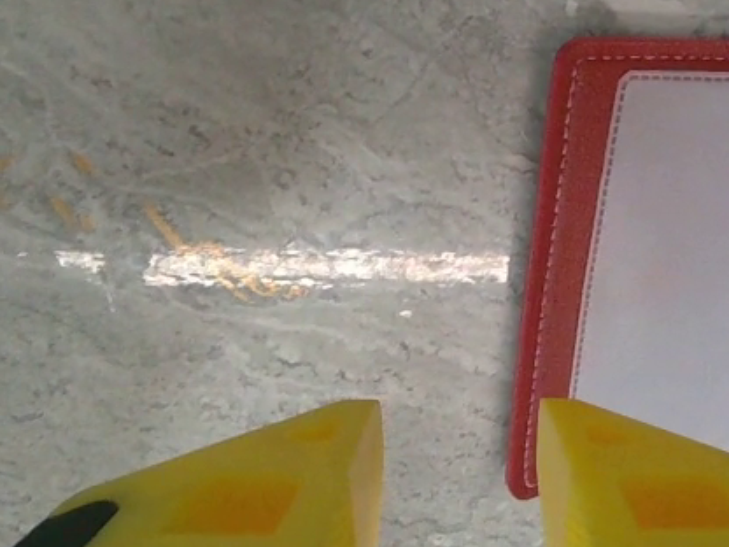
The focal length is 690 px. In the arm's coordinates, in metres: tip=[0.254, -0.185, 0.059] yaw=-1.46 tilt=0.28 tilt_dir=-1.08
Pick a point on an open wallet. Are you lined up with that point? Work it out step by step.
Open wallet: at (547, 283)
Going straight down, the gripper lands at: (397, 277)
Gap right in the picture ≈ 0.032 m
Gap up in the picture ≈ -0.006 m
Picture right, in the arm's axes = (cos(yaw), sin(yaw)) = (cos(-1.46), sin(-1.46)) = (0.111, -0.994)
Picture up, in the arm's axes = (-sin(yaw), cos(yaw)) = (0.994, 0.111)
Move = gap right × picture right + gap up × picture up = 0.032 × (0.111, -0.994) + (-0.006) × (0.994, 0.111) = (-0.002, -0.032) m
Goal = tip + move = (0.254, -0.185) + (-0.002, -0.032) = (0.252, -0.217) m
Distance to move = √((-0.002)² + (-0.032)²) = 0.032 m
Lined up (within 0.02 m)? 0.032 ≥ 0.02, so no
